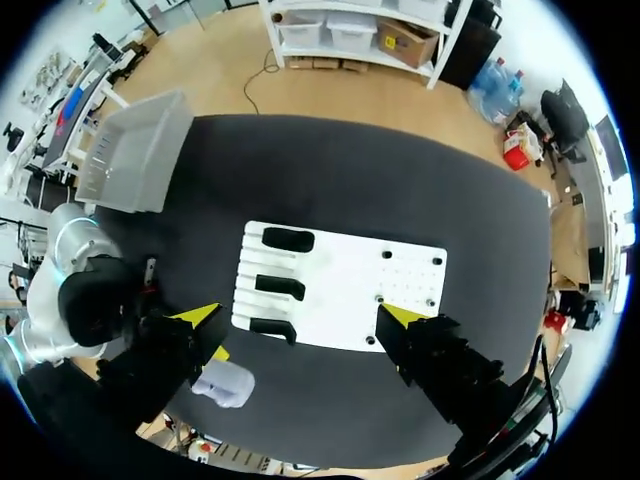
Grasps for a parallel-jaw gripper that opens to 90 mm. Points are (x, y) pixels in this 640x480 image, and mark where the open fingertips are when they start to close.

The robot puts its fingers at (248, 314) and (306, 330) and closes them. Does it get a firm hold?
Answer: Yes

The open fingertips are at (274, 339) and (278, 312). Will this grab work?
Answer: Yes

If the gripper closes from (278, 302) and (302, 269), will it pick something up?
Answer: Yes

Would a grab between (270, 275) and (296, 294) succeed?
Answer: No

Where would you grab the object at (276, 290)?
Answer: [[280, 300], [285, 268]]

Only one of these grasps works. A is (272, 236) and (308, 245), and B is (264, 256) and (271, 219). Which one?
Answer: B

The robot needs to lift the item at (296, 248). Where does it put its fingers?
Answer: [[287, 259], [293, 222]]

